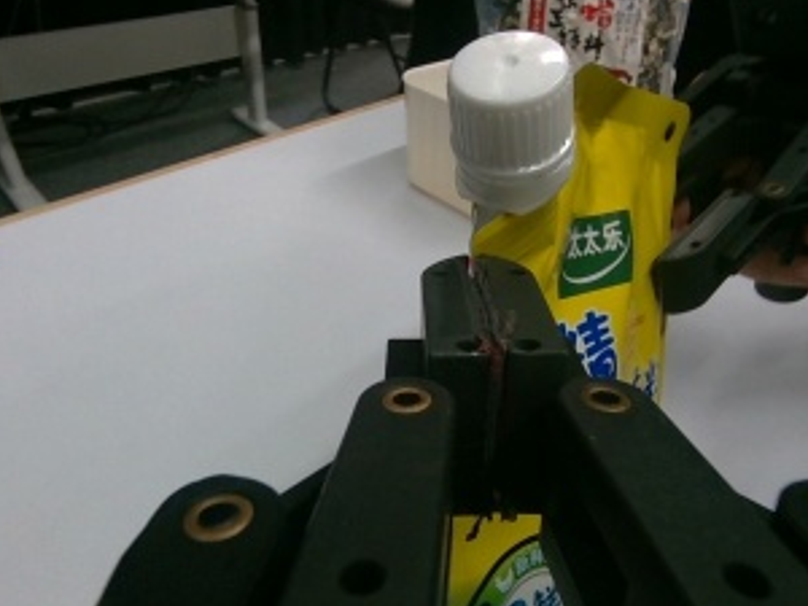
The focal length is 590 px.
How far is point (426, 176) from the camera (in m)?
0.474
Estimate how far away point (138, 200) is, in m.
0.450
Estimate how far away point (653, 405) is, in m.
0.072
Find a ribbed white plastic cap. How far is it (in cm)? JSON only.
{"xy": [510, 117], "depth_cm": 9.6}
